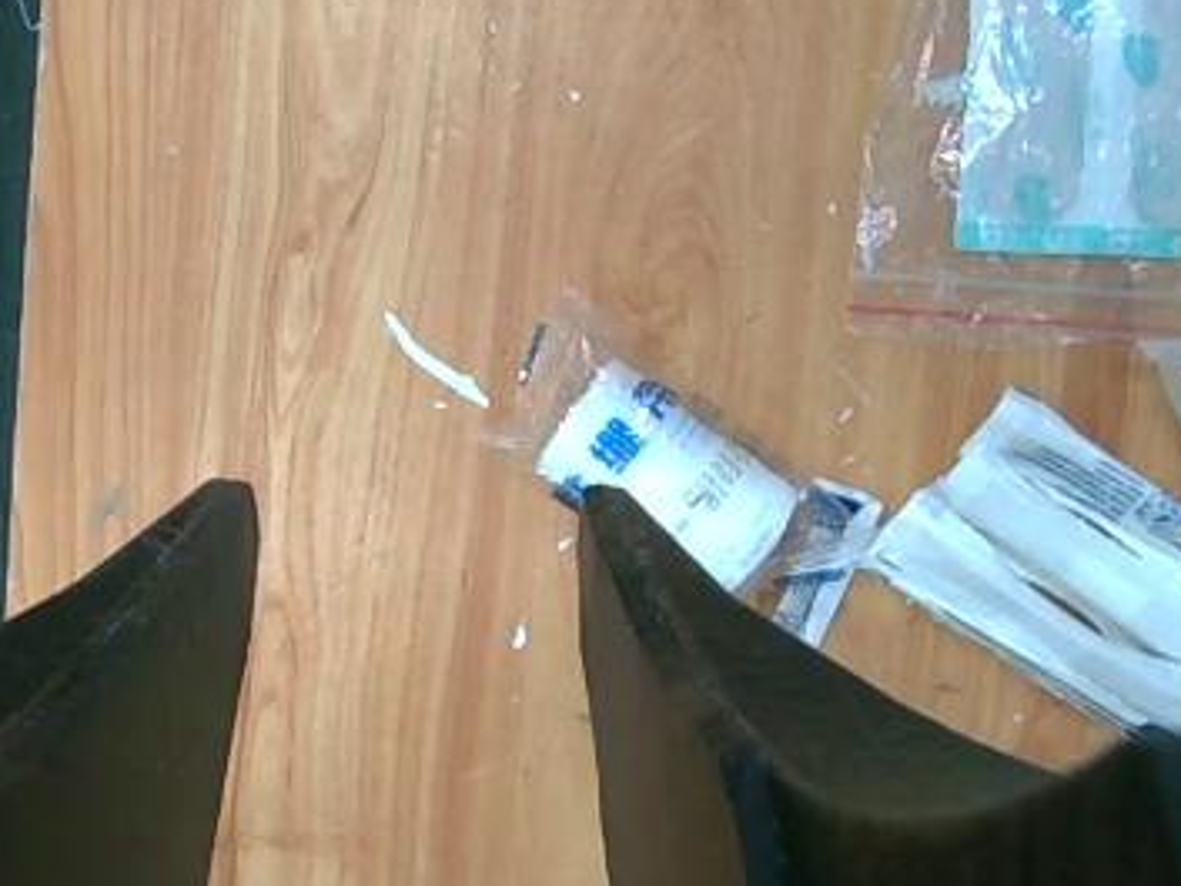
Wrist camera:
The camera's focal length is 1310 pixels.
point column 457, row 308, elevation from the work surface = 0.0cm
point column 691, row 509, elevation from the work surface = 3.1cm
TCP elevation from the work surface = 17.3cm
